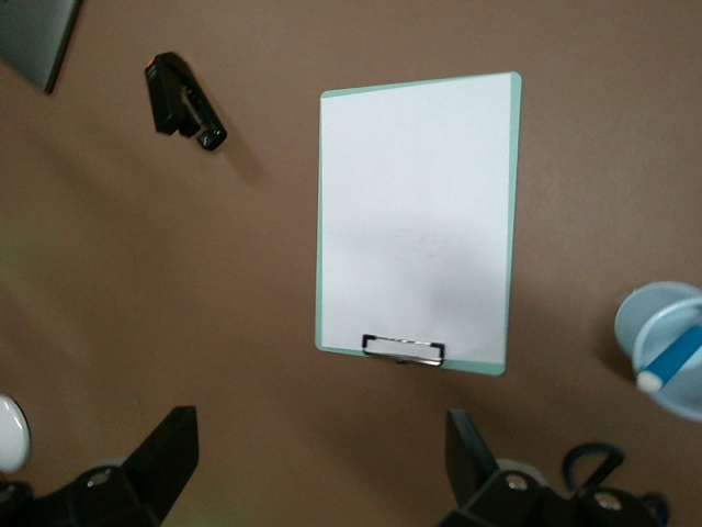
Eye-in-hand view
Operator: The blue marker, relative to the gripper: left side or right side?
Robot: The answer is right.
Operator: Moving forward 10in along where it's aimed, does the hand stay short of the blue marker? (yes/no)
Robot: No
